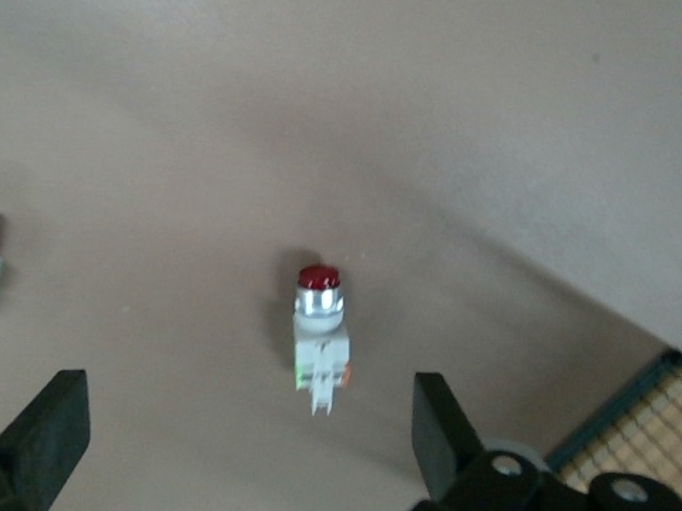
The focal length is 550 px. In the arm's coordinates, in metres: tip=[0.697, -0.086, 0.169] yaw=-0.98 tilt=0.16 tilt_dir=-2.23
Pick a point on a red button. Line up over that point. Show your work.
Red button: pixel (319, 276)
Spot straight below the gripper: (252, 230)
Gap right in the image ~ 0.039 m
Gap up in the image ~ -0.025 m
Image right, in the arm's axes = (cos(yaw), sin(yaw)) = (cos(-0.98), sin(-0.98)) = (0.557, -0.830)
Image up, in the arm's axes = (-sin(yaw), cos(yaw)) = (0.830, 0.557)
Move = gap right * image right + gap up * image up = 0.039 * (0.557, -0.830) + (-0.025) * (0.830, 0.557) = (0.001, -0.046) m
Goal = tip + move = (0.697, -0.086) + (0.001, -0.046) = (0.698, -0.132) m
Distance to move = sqrt(0.001**2 + (-0.046)**2) = 0.046 m
Lined up before moving (within 0.02 m)? 0.046 >= 0.02, so no
